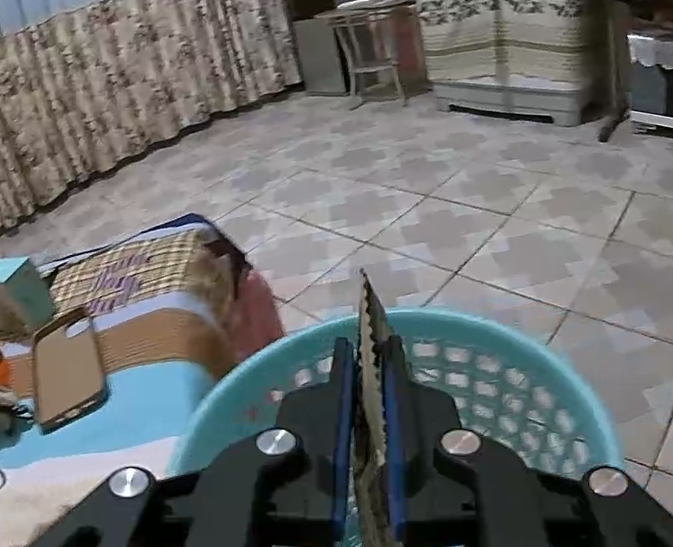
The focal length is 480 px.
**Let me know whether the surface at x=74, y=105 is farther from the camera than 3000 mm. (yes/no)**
no

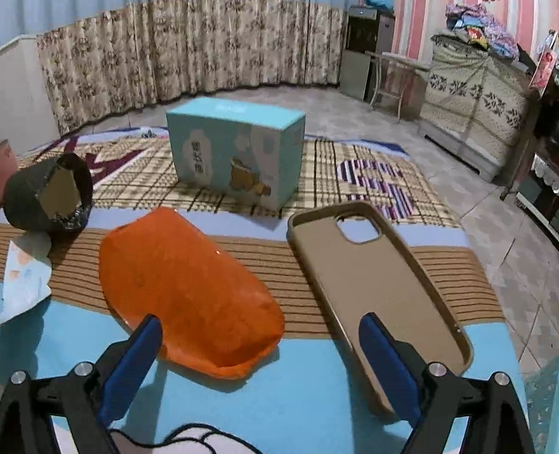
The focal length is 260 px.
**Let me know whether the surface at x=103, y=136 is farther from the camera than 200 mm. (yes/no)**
yes

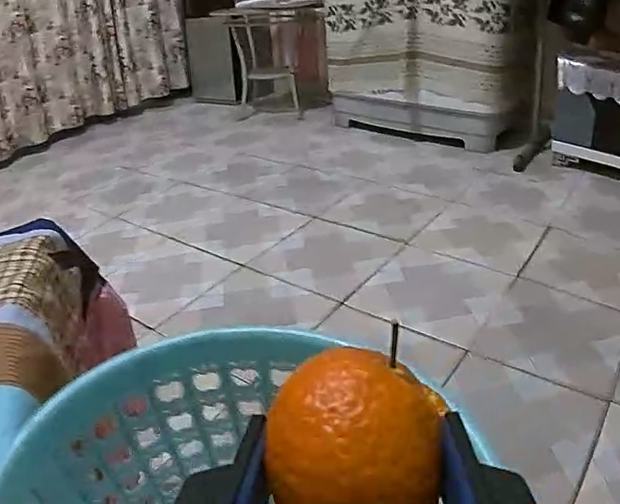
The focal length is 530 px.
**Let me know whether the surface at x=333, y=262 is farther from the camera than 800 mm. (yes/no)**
yes

